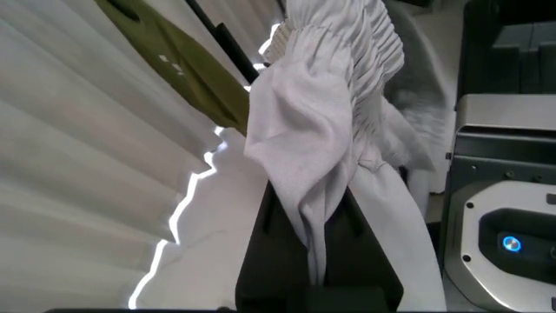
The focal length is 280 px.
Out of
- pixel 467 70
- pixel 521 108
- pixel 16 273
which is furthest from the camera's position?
pixel 16 273

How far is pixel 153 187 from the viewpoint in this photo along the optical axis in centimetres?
139.9

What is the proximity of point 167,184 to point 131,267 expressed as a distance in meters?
0.43

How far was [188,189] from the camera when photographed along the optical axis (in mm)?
1570

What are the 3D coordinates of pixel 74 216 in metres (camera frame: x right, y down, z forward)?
(-0.816, 0.237, 1.126)

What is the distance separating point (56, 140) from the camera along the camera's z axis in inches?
40.69

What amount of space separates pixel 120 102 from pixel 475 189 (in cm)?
127.8

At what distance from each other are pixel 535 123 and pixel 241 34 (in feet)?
5.42

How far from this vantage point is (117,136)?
3.984 ft

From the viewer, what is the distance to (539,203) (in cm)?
30.1

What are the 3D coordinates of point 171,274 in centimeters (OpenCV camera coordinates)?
(-51.3, 56.7, 136.9)

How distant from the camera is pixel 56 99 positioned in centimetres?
101.2

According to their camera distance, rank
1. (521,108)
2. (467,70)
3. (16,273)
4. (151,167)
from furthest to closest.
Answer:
(151,167) → (16,273) → (467,70) → (521,108)

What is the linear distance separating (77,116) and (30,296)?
699 millimetres

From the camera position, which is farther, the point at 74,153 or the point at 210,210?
the point at 210,210

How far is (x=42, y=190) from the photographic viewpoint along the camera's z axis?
1023 millimetres

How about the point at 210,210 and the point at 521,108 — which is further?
the point at 210,210

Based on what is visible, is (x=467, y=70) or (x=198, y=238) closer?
(x=467, y=70)

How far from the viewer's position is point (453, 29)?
4.265ft

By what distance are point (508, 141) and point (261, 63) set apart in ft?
5.68

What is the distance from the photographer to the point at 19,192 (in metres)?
0.97

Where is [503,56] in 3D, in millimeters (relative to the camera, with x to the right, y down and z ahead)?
(325, -146, 402)

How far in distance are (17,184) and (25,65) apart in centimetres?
40.6
